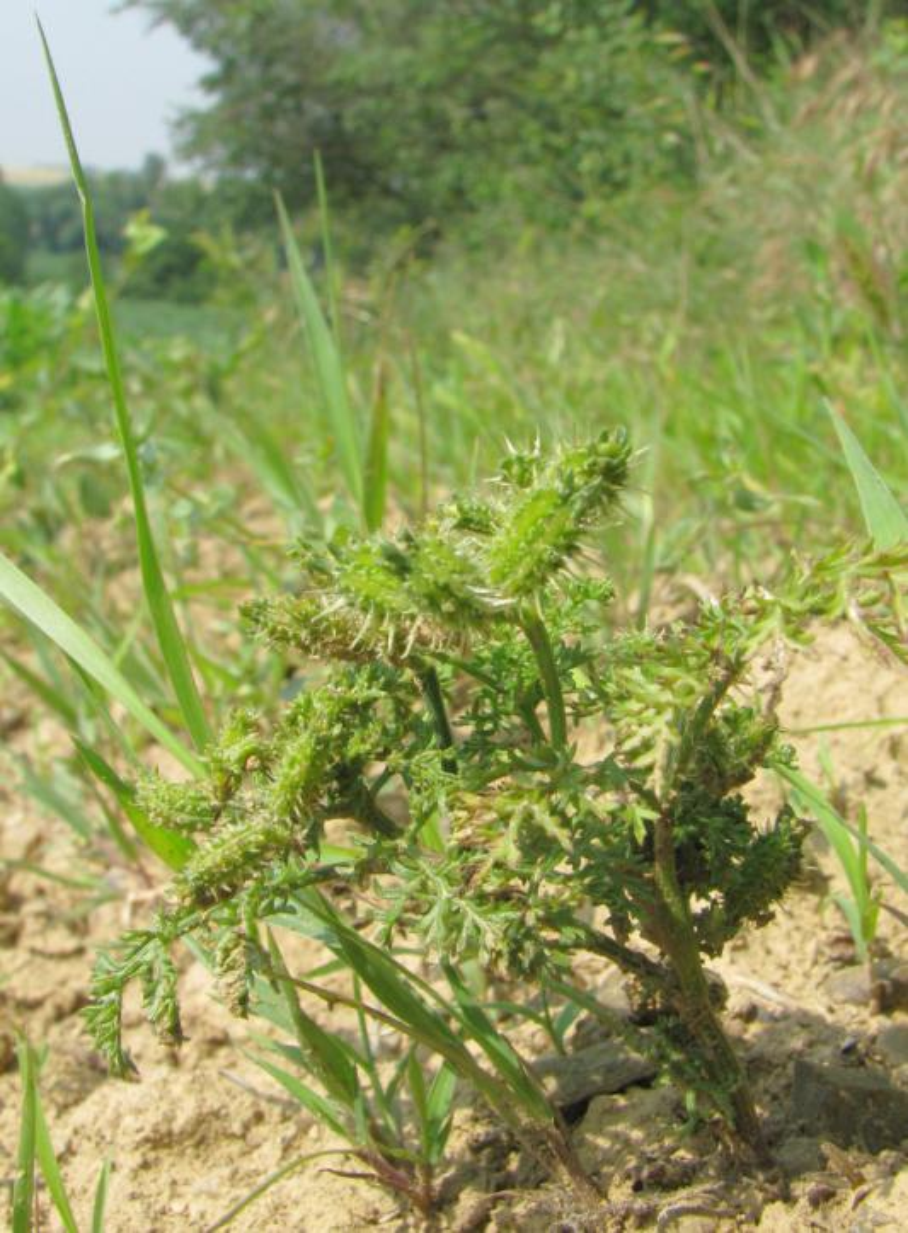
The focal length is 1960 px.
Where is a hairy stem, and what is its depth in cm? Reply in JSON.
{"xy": [699, 992], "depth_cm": 43.2}
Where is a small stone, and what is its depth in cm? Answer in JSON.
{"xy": [591, 1073], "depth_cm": 50.3}
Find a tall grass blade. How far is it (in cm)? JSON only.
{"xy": [130, 450], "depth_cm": 47.3}
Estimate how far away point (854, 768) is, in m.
0.612
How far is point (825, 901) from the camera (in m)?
0.556
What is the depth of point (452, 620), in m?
0.383
